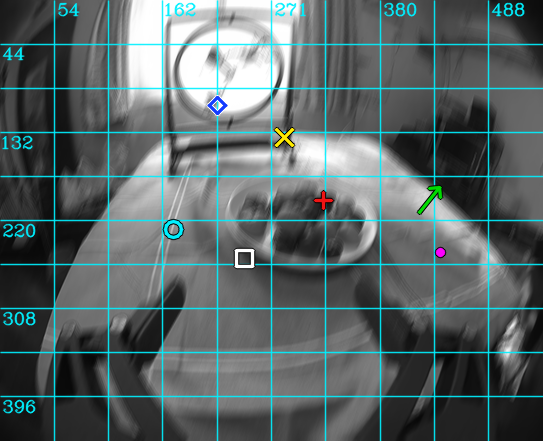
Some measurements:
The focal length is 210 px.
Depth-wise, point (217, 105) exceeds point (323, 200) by 13.8 centimeters.
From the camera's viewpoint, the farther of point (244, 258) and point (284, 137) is point (284, 137).
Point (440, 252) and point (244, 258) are 36.8 centimeters apart.
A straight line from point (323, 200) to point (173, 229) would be 27.0 centimeters long.
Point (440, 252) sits 30.2 centimeters from the camera.
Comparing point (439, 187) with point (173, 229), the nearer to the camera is point (173, 229).
